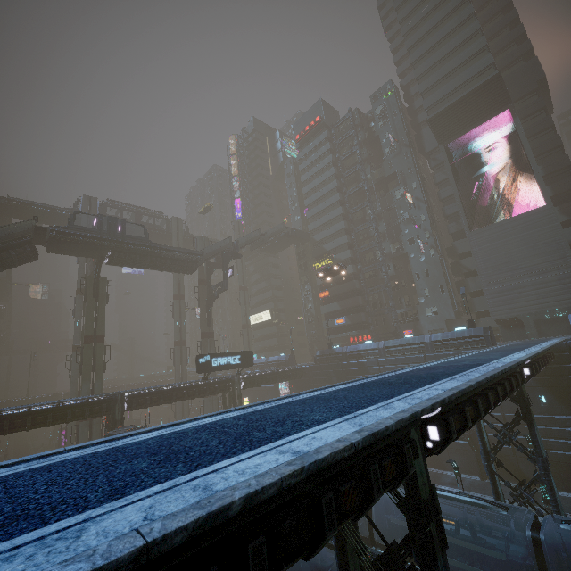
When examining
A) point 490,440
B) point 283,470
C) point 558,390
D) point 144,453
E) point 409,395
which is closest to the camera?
point 283,470

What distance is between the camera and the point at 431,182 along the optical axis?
5747 centimetres

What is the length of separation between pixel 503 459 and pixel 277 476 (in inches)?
1365

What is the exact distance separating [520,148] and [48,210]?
3268 inches

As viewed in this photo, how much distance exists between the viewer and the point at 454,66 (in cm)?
4050

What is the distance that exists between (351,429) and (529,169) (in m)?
66.8

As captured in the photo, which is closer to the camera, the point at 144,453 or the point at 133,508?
the point at 133,508

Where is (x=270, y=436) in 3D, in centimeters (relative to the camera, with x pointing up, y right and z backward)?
(-238, -23, -450)

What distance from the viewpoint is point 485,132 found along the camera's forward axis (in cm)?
5381

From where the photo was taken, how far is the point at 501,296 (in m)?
36.8

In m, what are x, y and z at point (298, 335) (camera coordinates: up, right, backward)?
(-13.13, 3.37, -74.38)

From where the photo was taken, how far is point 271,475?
2912mm

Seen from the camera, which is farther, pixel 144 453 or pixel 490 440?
pixel 490 440

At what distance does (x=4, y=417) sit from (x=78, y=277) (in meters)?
28.6

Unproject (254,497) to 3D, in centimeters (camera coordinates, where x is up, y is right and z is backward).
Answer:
(-193, -28, -260)

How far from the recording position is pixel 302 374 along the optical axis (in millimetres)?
44906

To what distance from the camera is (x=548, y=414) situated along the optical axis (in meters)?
24.9

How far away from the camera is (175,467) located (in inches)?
142

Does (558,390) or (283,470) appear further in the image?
(558,390)

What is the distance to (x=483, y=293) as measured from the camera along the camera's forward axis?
41.2 metres

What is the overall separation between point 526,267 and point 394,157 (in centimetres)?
2806

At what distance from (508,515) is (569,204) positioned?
3714 cm

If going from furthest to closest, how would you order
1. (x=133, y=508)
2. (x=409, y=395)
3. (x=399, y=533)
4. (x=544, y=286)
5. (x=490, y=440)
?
(x=544, y=286), (x=490, y=440), (x=399, y=533), (x=409, y=395), (x=133, y=508)
